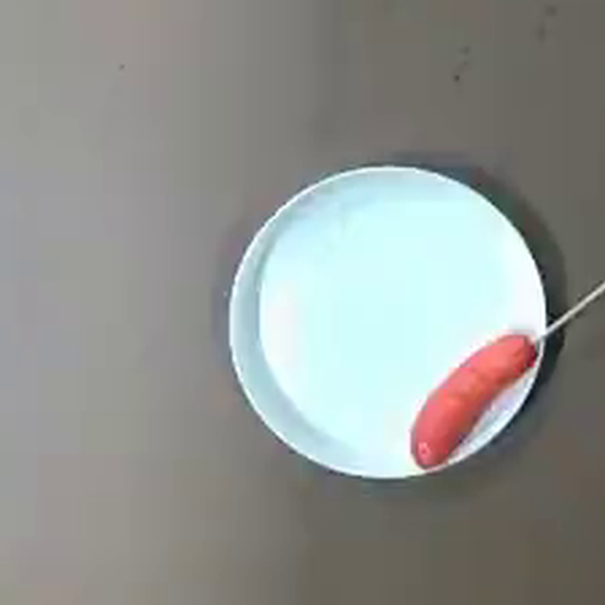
The plate seen at (387,271) is roughly 182 mm across.
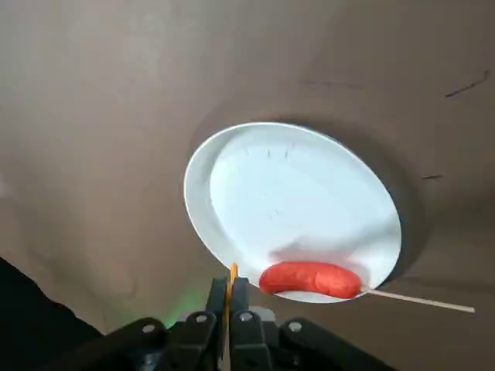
The sausage is roughly 25 mm across.
